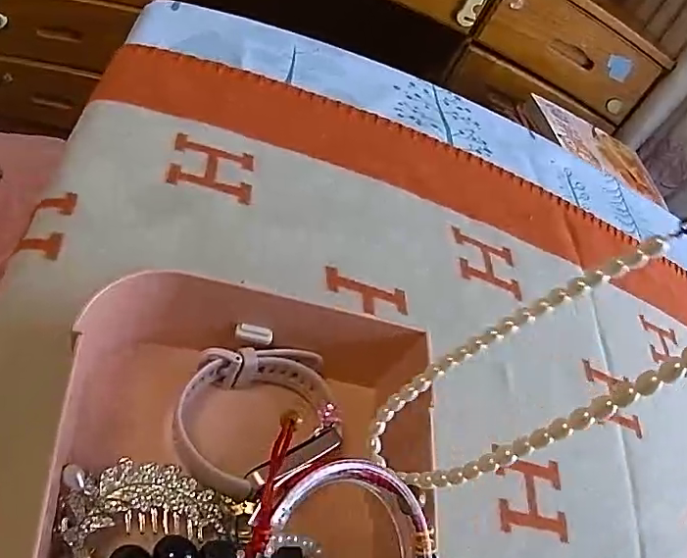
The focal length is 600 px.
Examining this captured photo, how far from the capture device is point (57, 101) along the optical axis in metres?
1.05

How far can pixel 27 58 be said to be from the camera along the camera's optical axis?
3.214ft

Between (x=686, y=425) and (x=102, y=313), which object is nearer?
(x=102, y=313)

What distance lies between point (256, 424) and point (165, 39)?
0.977 ft

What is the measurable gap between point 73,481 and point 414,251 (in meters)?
0.23

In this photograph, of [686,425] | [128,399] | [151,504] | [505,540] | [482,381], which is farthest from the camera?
[686,425]

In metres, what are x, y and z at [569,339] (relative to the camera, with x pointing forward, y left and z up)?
(0.363, -0.144, -0.032)

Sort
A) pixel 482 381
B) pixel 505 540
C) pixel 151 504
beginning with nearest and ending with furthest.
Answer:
pixel 151 504 < pixel 505 540 < pixel 482 381

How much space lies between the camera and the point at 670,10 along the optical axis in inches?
37.66

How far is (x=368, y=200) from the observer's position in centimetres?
36.0

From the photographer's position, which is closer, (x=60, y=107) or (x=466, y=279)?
(x=466, y=279)

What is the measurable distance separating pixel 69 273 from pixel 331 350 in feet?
0.39

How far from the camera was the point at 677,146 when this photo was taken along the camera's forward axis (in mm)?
1018

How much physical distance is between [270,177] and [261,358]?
135 millimetres

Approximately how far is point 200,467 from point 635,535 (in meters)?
0.25

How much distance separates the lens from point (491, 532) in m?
0.25

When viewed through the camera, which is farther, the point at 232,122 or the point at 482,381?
the point at 232,122

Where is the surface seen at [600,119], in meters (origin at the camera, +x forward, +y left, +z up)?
(1.042, -0.484, 0.318)

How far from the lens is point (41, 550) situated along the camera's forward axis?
14.1cm

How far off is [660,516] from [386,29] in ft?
2.96

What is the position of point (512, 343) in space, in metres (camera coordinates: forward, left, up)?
(0.335, -0.097, -0.033)

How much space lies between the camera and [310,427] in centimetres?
24.4

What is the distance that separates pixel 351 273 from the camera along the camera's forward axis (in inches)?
12.39
